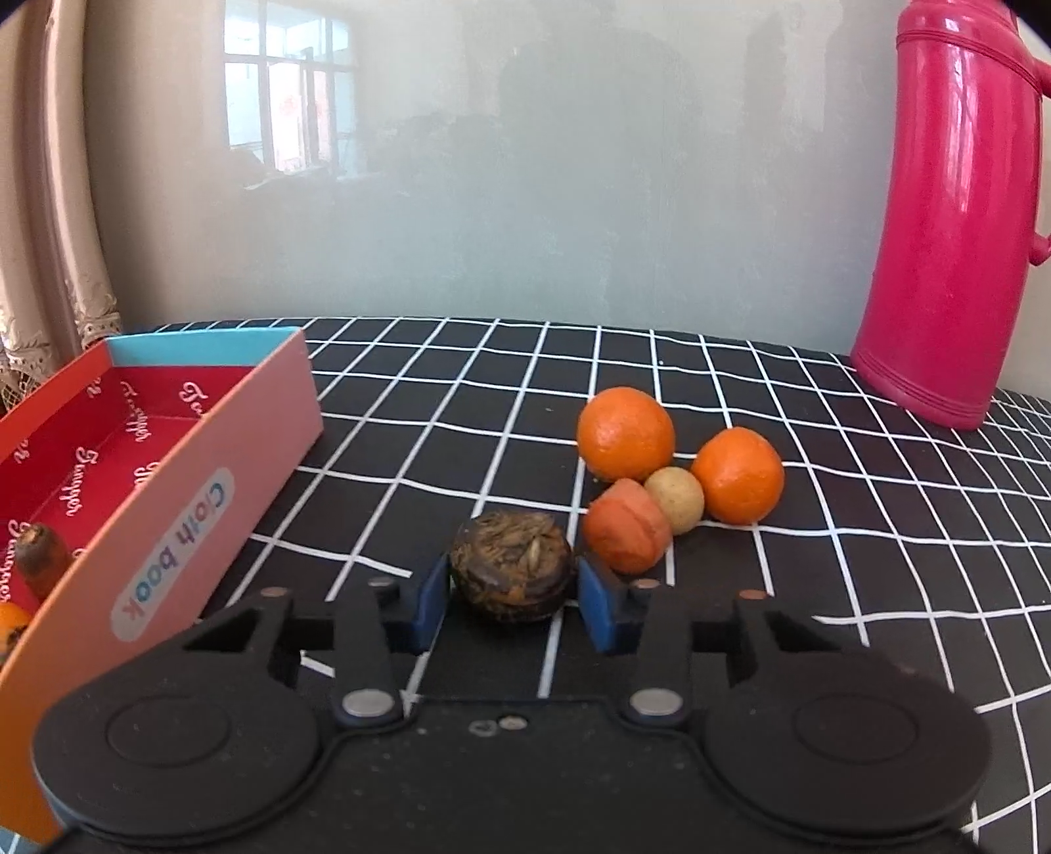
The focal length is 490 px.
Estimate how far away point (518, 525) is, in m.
0.133
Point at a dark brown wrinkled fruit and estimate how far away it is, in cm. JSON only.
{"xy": [512, 564], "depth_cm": 12.3}
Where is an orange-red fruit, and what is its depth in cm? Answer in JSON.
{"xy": [625, 529], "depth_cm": 15.9}
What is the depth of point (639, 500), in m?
0.162
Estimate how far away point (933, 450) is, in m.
0.228
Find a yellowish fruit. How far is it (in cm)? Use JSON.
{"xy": [673, 487], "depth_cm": 17.6}
